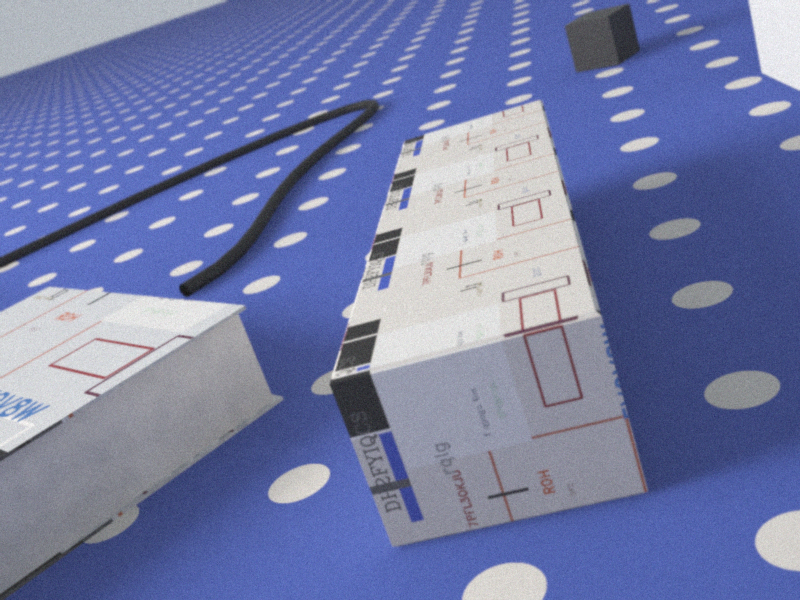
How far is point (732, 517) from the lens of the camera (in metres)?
0.167

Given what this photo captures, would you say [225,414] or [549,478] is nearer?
[549,478]

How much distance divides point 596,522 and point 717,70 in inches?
13.02

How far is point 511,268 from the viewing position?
0.198 metres

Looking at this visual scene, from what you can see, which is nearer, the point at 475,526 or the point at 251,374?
the point at 475,526

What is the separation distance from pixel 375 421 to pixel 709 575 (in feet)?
0.206

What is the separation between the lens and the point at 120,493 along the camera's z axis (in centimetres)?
23.9

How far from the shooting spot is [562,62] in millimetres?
589

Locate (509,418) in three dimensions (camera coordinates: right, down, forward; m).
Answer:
(0.020, 0.021, 0.176)

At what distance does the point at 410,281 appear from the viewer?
210mm

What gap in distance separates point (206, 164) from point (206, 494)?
0.424 metres

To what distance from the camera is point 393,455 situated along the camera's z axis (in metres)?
0.181

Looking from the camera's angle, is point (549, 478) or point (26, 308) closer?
point (549, 478)

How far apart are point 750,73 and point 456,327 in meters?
0.306

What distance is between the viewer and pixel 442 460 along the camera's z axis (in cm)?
18.1

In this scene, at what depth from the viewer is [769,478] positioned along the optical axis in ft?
0.570

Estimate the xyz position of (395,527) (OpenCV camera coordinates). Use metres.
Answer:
(-0.001, 0.044, 0.188)
